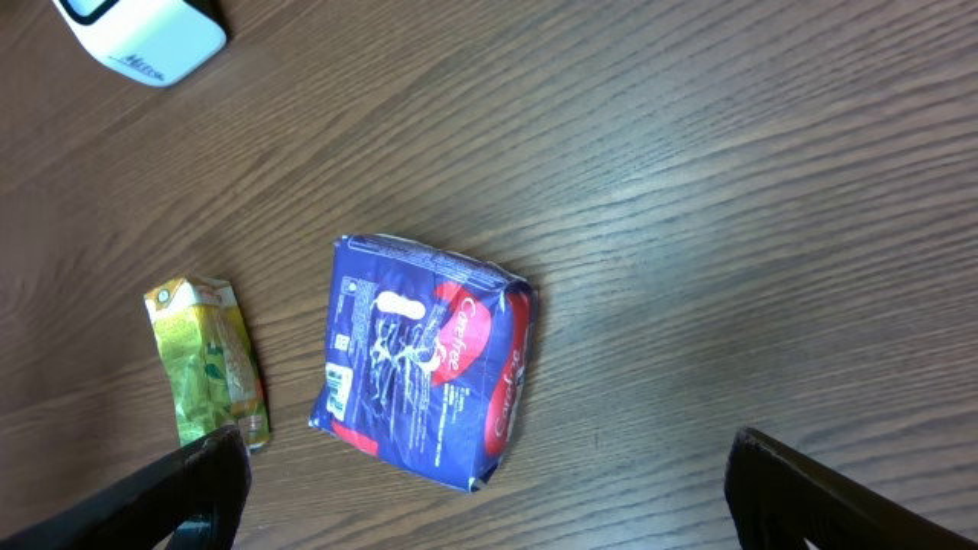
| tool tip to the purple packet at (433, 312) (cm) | 18.1 |
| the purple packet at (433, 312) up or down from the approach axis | down |
